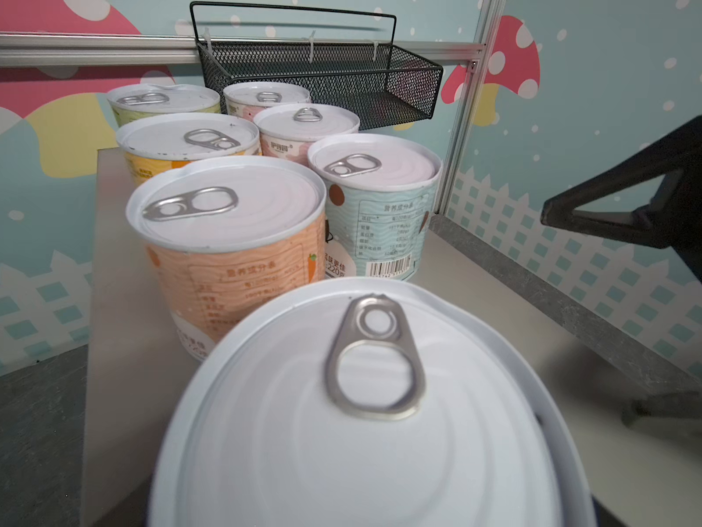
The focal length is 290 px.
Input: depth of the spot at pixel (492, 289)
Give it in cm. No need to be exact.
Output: Approx. 18 cm
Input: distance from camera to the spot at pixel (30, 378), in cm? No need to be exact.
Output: Approx. 49 cm
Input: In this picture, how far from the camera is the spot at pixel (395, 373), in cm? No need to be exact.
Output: Approx. 7 cm
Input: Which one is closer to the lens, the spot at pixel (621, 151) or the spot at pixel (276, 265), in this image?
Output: The spot at pixel (276, 265)
